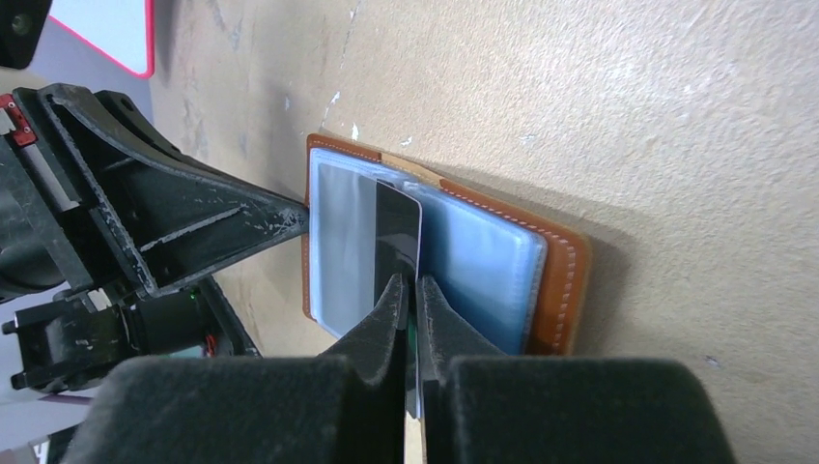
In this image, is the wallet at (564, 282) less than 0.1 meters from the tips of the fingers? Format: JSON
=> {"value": true}
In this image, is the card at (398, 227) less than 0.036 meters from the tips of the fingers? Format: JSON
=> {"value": true}
